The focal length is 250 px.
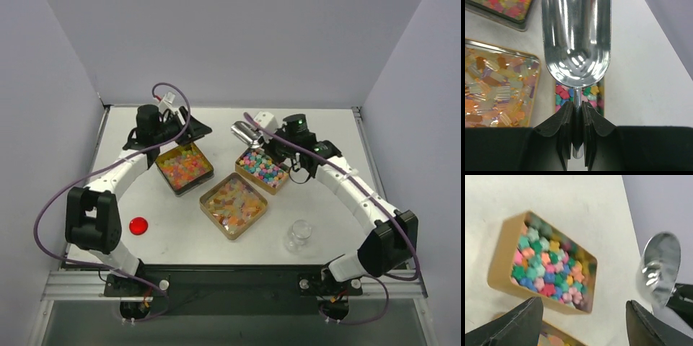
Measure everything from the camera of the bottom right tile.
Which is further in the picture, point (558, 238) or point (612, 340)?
point (612, 340)

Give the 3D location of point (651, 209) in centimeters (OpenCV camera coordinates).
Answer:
(22.4, -15.9, 76.8)

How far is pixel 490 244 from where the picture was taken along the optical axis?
0.366 metres

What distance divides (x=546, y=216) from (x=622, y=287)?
0.991 ft

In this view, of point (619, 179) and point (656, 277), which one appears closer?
point (656, 277)

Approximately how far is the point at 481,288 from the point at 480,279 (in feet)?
0.037

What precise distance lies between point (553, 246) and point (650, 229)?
44.8 centimetres

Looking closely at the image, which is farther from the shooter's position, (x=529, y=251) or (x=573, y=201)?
(x=573, y=201)

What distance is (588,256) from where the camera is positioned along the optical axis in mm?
489

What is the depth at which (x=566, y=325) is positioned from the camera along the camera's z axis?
467 mm

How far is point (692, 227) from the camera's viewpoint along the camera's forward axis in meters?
0.717

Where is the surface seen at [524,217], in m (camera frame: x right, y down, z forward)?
(-0.075, -0.059, 0.354)

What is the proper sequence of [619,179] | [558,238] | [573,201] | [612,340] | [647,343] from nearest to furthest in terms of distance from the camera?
[647,343] < [558,238] < [573,201] < [612,340] < [619,179]

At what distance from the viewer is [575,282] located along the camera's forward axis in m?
0.483

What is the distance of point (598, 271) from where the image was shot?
0.581 meters

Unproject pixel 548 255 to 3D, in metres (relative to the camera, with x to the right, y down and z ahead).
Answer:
(-0.051, -0.009, 0.433)

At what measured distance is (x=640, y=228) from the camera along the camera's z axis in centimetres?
80.7

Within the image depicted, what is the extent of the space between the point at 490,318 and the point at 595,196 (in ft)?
1.291

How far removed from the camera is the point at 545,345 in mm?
395

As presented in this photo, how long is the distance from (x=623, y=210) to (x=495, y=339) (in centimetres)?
68.6

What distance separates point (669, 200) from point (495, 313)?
59.6 cm

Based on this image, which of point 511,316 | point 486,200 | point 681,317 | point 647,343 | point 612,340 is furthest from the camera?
point 612,340

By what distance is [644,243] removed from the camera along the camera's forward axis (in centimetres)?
81.5
